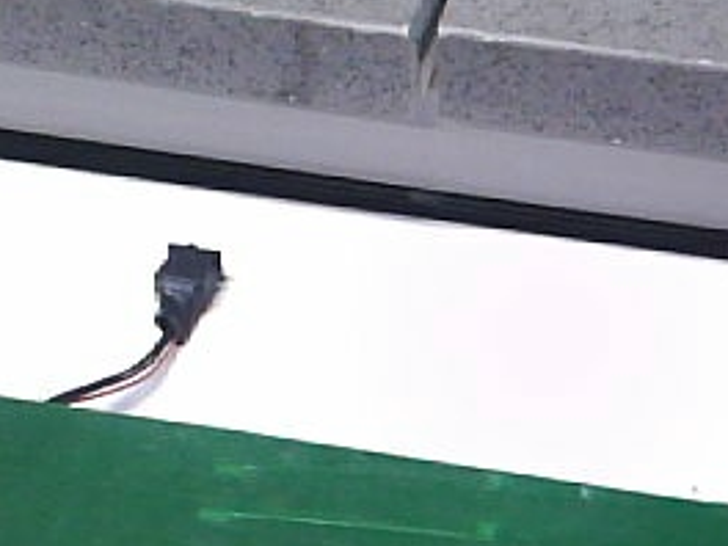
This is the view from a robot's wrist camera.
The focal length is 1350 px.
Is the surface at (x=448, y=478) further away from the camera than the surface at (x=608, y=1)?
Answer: No
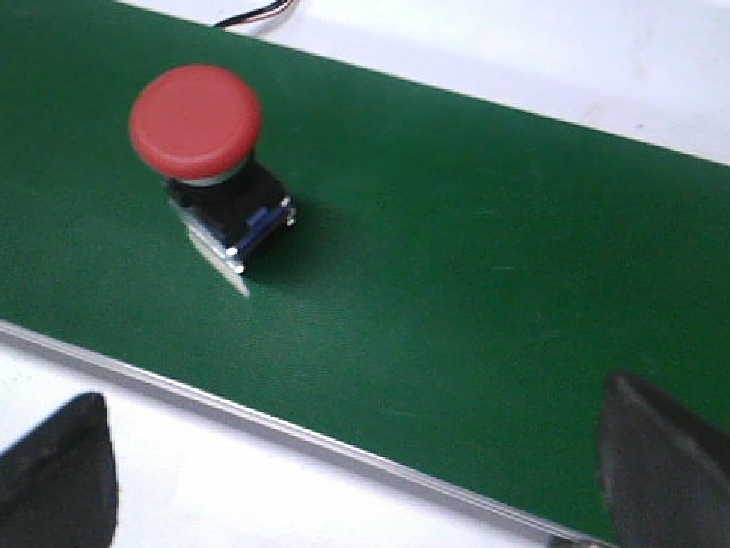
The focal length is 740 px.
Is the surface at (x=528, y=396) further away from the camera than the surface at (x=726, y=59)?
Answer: No
